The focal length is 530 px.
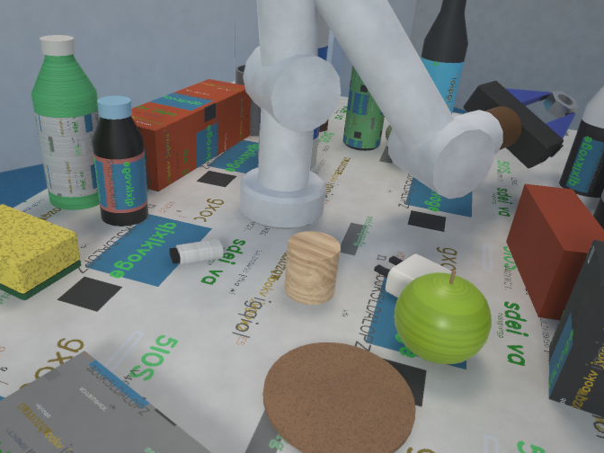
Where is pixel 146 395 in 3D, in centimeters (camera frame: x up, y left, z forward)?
(-10.9, 10.1, 33.4)

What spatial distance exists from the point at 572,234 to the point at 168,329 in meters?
0.327

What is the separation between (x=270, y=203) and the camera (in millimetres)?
518

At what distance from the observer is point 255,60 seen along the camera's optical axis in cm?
49.9

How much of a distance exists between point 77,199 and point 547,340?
0.449 metres

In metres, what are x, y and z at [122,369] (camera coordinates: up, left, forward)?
(-0.097, 0.122, 0.350)

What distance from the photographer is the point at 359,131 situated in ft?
2.390

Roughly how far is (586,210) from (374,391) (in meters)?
0.266

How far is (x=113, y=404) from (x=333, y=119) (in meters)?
0.645

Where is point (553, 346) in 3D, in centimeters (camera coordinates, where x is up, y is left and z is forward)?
(-8.8, -18.3, 39.8)

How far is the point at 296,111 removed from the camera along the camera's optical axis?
47.9 centimetres

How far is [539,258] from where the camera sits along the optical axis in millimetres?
457

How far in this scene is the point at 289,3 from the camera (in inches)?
17.34

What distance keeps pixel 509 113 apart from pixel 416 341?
12.58 inches

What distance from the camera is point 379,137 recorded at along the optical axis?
0.744 meters

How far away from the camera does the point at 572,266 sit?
418 millimetres

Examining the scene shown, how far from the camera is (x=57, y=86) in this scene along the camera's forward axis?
476 millimetres

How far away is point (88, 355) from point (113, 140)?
0.216 m
